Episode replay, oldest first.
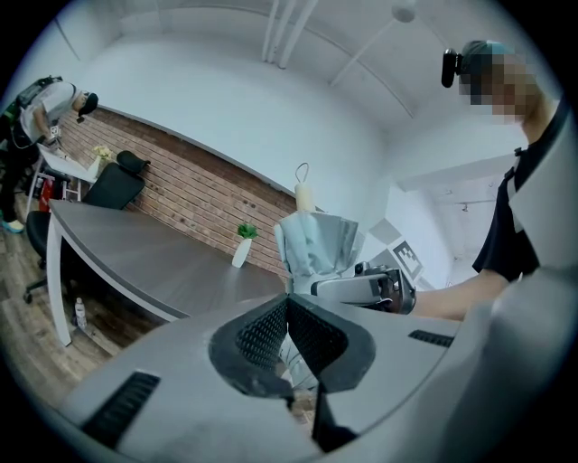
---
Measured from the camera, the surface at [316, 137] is 117.1cm away.
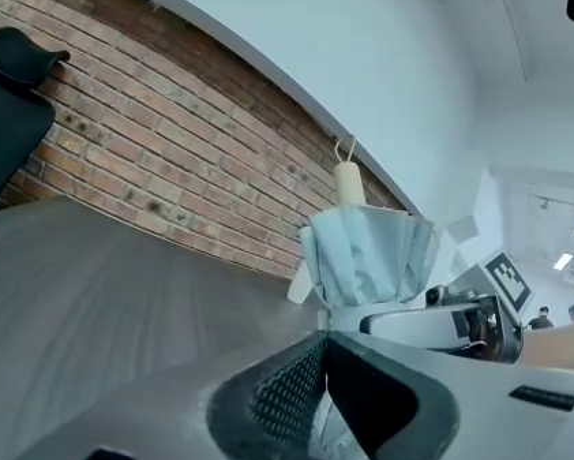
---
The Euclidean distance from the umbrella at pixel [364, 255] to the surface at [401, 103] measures 112.2cm.
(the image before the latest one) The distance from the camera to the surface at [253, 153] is 98.0cm.
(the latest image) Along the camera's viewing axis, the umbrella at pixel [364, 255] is 13.6cm out.
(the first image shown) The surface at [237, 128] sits 93.1cm from the camera.
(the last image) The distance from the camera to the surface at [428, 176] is 109.5cm.
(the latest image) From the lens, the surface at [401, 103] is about 86.0cm away.
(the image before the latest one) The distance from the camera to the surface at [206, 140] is 85.5cm.
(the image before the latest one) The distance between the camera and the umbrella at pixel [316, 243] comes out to 15.3cm.
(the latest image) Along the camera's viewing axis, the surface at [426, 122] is 97.9cm out.
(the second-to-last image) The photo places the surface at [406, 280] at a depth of 13.5cm.
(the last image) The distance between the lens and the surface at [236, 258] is 83.7cm.
